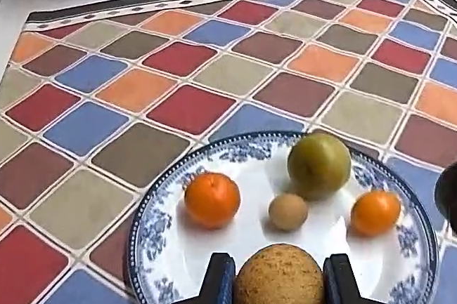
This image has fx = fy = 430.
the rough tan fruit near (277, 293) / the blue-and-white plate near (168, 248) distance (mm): 205
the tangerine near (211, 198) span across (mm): 39
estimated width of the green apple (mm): 48
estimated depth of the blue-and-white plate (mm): 291
